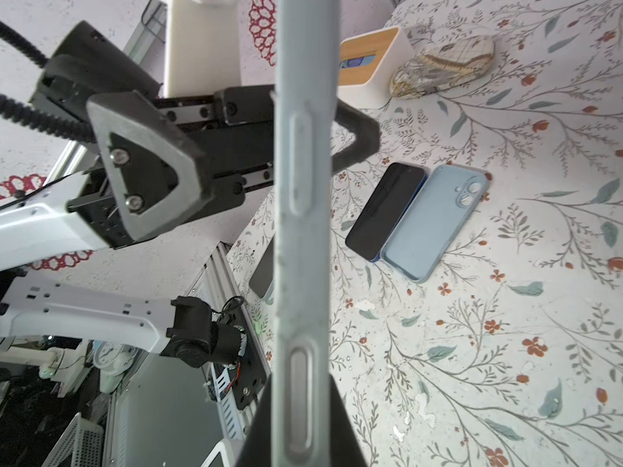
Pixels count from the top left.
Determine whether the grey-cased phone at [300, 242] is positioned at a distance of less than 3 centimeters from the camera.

no

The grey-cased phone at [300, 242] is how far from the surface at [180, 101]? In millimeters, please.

About 159 millimeters apart.

